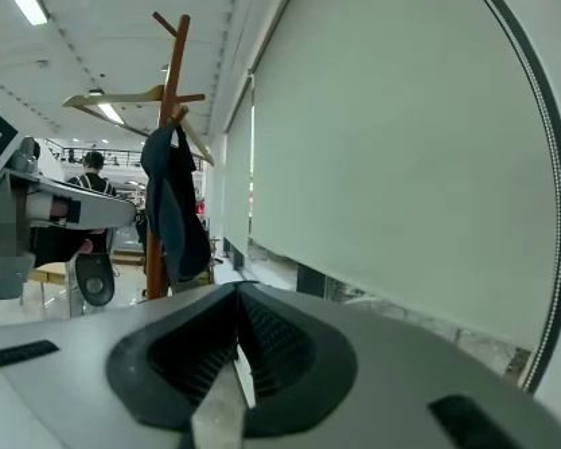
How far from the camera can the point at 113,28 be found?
1.064 m

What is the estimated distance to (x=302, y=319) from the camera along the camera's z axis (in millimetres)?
81

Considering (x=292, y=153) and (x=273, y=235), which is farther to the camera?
(x=273, y=235)

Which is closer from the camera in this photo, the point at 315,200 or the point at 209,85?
the point at 315,200

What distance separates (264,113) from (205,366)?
1.709 meters

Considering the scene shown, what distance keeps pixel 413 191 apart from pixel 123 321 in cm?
60.9

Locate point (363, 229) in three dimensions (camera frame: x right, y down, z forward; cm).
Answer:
(27.2, 1.9, 67.4)

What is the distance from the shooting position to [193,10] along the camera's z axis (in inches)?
44.79

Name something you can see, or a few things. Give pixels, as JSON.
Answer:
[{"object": "garment", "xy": [175, 199]}, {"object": "stand", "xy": [167, 118]}]

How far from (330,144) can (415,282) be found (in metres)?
0.584

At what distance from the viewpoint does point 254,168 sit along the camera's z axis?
1.712 metres

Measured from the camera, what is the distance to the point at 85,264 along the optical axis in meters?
1.176

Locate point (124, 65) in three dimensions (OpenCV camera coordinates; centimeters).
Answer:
(-196.6, -207.0, 165.5)

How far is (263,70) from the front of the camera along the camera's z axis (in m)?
1.497

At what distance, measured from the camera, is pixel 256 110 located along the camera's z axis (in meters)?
1.699

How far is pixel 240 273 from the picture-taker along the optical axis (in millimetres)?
2593

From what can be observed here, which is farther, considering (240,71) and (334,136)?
(240,71)

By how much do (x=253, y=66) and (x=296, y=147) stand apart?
1312 mm
